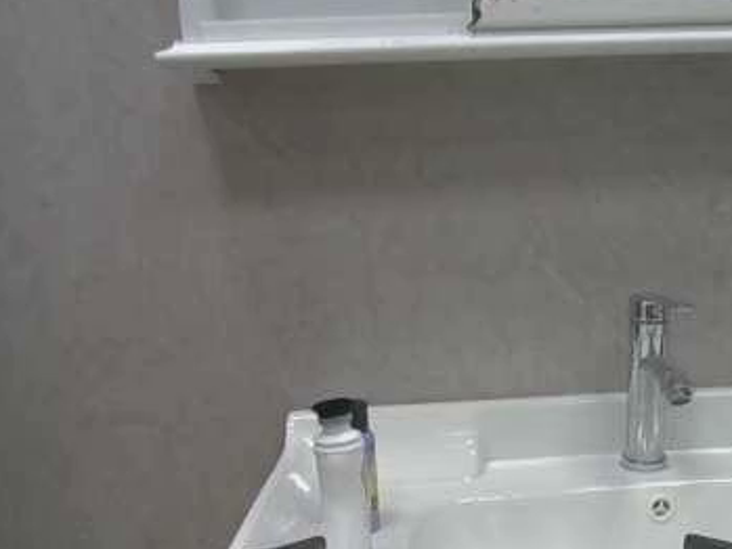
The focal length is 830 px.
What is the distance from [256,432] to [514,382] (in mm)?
300

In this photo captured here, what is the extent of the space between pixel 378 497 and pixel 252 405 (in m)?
0.21

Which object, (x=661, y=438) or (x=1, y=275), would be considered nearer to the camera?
(x=661, y=438)

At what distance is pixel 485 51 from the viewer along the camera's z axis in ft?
2.60

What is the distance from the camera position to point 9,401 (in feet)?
3.17

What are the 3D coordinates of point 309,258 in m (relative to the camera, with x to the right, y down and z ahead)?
(-0.060, -0.015, 0.930)

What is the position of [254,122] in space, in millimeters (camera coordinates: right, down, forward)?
(-115, -159, 921)

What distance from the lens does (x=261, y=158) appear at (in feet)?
3.03

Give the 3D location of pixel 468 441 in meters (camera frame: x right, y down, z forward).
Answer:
(0.113, 0.183, 0.892)

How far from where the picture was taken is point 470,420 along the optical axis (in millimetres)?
909

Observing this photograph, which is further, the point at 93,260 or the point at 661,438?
the point at 93,260

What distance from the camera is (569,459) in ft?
2.92

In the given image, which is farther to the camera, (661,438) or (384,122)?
(384,122)

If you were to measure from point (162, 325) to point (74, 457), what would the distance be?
187mm

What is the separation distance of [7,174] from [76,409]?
26.3cm

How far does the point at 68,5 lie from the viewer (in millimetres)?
924

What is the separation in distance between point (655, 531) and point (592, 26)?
0.50 m

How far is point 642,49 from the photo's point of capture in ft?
2.58

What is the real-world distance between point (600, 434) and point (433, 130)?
0.38m

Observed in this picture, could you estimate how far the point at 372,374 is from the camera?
0.94 metres

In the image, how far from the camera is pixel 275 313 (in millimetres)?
937
